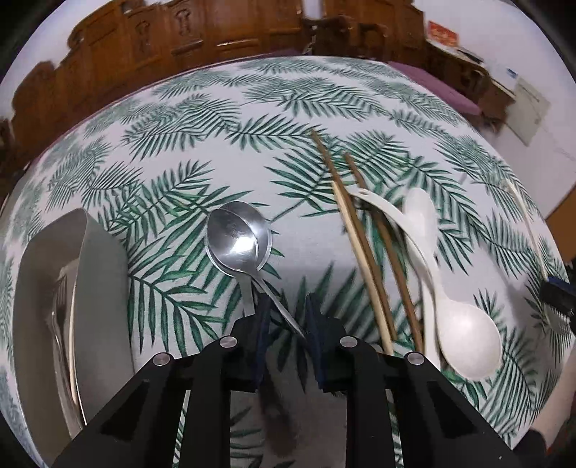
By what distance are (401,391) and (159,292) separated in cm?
15.2

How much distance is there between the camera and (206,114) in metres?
0.251

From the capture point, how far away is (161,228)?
0.524 feet

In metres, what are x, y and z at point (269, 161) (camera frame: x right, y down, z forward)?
(-0.017, -0.077, 0.194)

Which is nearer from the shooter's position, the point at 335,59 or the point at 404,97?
the point at 404,97

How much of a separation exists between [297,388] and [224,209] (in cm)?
12.0

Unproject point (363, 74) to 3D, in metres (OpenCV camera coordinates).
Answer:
(0.159, -0.358, 0.344)

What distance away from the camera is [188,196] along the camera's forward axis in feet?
0.577

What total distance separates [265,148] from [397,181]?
0.429ft

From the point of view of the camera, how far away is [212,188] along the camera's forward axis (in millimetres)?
179

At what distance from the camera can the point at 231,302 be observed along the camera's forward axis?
0.132m

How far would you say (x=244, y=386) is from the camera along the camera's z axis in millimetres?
66

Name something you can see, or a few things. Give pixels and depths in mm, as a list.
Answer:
- tray (104, 273): 108 mm

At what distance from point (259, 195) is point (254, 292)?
7.9 cm

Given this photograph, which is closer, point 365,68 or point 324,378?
point 324,378

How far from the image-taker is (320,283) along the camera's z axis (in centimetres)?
13.8

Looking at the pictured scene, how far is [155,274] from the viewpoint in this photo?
0.141 metres

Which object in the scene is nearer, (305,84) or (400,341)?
(400,341)
